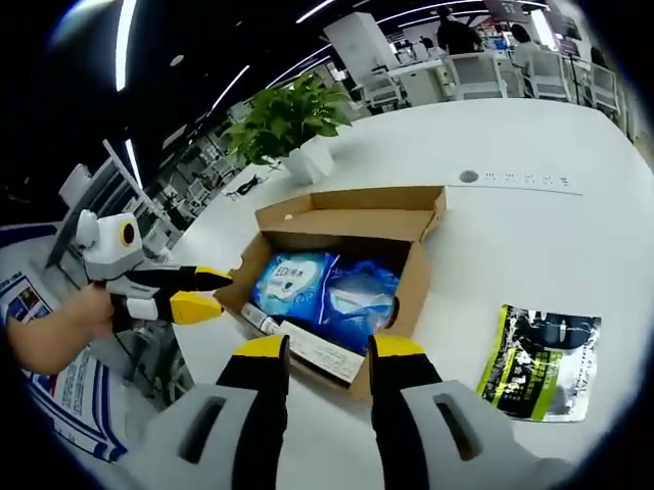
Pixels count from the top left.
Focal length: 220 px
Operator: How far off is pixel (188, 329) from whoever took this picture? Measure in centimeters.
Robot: 46.8 cm
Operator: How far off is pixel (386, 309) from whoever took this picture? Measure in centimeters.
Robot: 20.4 cm
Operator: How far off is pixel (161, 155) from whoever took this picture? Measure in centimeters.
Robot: 426.7 cm
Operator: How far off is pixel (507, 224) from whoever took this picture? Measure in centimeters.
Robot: 23.6 cm
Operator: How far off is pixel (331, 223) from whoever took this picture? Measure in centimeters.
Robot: 34.1 cm
